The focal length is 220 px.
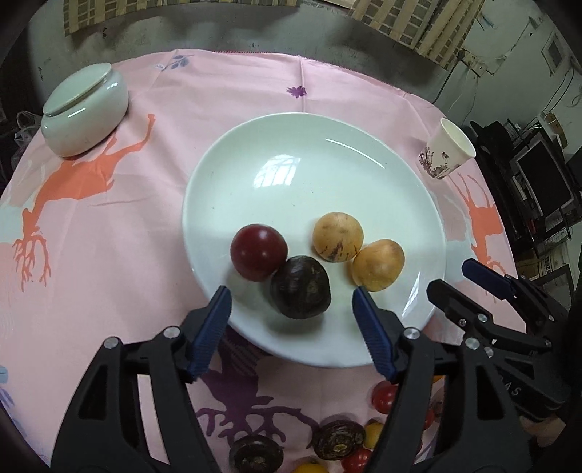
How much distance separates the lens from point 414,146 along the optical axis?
0.31 m

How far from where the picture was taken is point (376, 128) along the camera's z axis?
300mm

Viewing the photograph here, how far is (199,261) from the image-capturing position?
0.14 metres

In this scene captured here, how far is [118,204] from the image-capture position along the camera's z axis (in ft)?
0.55

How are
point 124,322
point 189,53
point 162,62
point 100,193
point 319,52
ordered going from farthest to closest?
point 319,52
point 189,53
point 162,62
point 100,193
point 124,322

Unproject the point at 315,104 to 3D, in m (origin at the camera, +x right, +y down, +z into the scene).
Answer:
(0.035, -0.183, 0.285)

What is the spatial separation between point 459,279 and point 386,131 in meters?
0.24

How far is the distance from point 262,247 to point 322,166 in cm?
13.7

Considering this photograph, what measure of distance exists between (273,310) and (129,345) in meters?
0.11

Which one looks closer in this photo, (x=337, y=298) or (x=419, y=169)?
(x=337, y=298)

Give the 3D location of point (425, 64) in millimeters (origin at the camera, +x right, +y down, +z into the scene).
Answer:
(589, -736, 642)

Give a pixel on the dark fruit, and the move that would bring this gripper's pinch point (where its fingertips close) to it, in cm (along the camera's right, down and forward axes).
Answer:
(300, 287), offset (0.6, 0.2, 1.1)

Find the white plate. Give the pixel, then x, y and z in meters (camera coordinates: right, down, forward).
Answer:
(313, 146), at (0.025, -0.097, 0.241)

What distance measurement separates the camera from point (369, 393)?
0.15m

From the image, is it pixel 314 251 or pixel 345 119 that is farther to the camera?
pixel 345 119

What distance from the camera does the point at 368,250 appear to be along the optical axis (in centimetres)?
16.6

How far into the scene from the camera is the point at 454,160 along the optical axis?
23.7 cm

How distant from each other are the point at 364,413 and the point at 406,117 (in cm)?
45.3

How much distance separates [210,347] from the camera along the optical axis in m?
0.08
